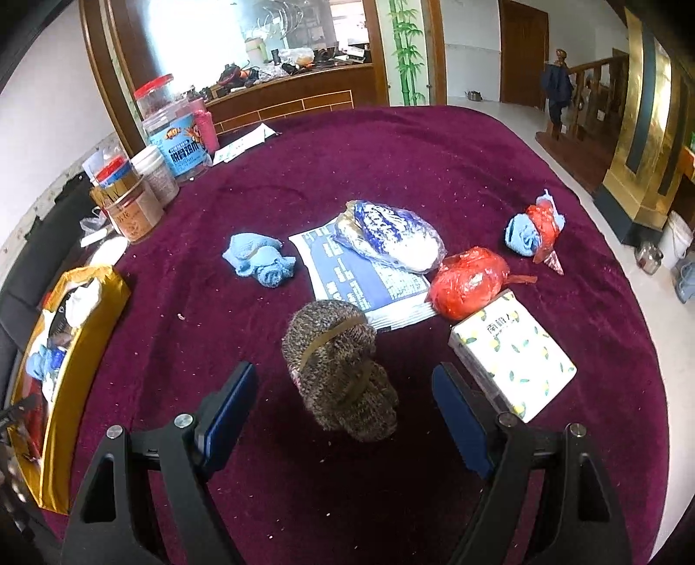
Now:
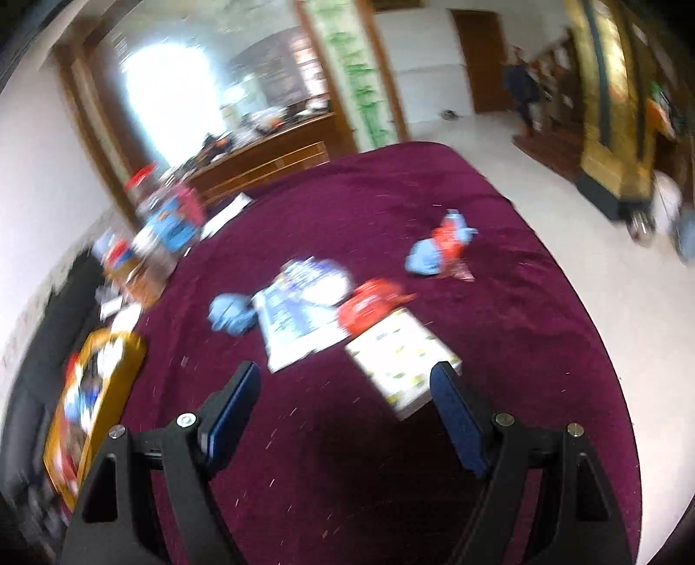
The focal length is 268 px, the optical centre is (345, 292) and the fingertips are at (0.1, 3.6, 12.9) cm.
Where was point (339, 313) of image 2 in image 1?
[441, 284]
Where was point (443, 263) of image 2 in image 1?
[540, 247]
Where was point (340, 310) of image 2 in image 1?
[444, 282]
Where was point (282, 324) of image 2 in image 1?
[345, 286]
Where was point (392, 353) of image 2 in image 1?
[516, 350]
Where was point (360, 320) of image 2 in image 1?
[472, 299]
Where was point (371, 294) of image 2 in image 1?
[486, 268]
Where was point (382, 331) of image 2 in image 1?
[497, 318]
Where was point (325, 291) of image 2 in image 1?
[416, 252]
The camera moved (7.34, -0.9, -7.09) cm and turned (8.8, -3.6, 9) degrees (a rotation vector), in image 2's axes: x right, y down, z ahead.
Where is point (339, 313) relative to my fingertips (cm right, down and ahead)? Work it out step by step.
Match in image 1: (441, 284)
Lens distortion: small
Without the rotation = (441, 284) rotated by (-8.8, 3.6, -9) degrees = (461, 309)
Disparity in x = 461 - 339 = 122 px
Pixels from centre = 461 - 345 = 116 px
Depth = (focal length · move right - pixels from centre · move ahead) / disparity = (268 · 7.34 - 116 · (-7.09)) / 122 = (1967.12 - (-822.44)) / 122 = 2789.56 / 122 = 22.9 cm
Right of the camera = (x - centre x) · depth / focal length = (339 - 345) · 22.9 / 268 = -0.5 cm
Down from the camera = (y - centre y) · depth / focal length = (313 - 292) · 22.9 / 268 = 1.8 cm
Offset = (right, down, depth) - fingertips = (-0.5, 1.8, 22.9) - (0.1, 3.6, 12.9) = (-0.6, -1.8, 10.0) cm
Between the fingers? no
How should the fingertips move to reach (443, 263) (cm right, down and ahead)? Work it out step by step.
Match in image 1: (540, 247)
Lens distortion: too large to triangulate
Depth ≈ 24.3 cm
Right of the camera ≈ 9.3 cm
Down from the camera ≈ -2.8 cm
Offset = (right, down, depth) - fingertips = (9.3, -2.8, 24.3) - (0.1, 3.6, 12.9) = (9.2, -6.4, 11.4) cm
Between the fingers? no
